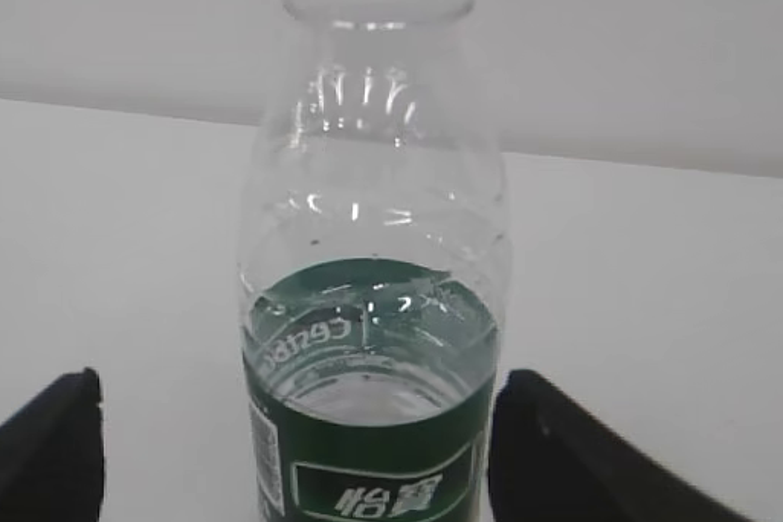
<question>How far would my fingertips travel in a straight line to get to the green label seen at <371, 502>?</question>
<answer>About 0.056 meters.</answer>
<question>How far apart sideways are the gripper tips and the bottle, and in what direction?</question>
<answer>0.019 meters right.</answer>
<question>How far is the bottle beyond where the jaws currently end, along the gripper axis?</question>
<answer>About 0.043 meters.</answer>
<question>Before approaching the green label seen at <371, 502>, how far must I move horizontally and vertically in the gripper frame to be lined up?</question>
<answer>0.018 meters right / 0.046 meters down.</answer>
